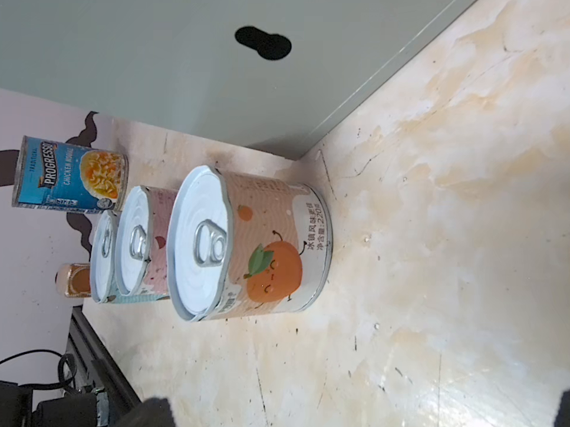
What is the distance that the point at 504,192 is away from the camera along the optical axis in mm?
139

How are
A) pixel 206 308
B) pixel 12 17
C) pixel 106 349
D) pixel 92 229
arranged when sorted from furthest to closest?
pixel 92 229, pixel 106 349, pixel 206 308, pixel 12 17

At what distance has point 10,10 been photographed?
14.7 centimetres

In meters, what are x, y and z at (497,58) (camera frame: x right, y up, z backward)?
(0.086, 0.059, -0.144)

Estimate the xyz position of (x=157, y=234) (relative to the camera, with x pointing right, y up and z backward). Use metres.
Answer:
(-0.081, -0.012, -0.288)

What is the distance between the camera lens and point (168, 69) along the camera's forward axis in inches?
6.95

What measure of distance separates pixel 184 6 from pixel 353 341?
0.157m

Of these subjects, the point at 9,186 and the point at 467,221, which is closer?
the point at 467,221

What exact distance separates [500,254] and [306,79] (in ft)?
0.374

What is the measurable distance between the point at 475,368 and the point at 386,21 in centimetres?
13.7

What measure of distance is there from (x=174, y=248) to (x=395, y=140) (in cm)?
14.0

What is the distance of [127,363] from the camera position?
500 millimetres

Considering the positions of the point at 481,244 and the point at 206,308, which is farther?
the point at 206,308

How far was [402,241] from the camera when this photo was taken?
17.9 cm

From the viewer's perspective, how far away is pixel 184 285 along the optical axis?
231 mm

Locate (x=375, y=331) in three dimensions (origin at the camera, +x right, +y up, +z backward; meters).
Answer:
(0.044, -0.053, -0.190)

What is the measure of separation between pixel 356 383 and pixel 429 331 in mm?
53

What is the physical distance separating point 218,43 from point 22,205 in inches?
19.34

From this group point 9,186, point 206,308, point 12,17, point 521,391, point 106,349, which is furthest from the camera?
point 9,186

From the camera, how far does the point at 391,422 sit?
0.177 meters

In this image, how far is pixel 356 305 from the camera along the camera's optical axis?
0.202 meters

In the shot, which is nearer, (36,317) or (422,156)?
(422,156)

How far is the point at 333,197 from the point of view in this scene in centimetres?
22.5
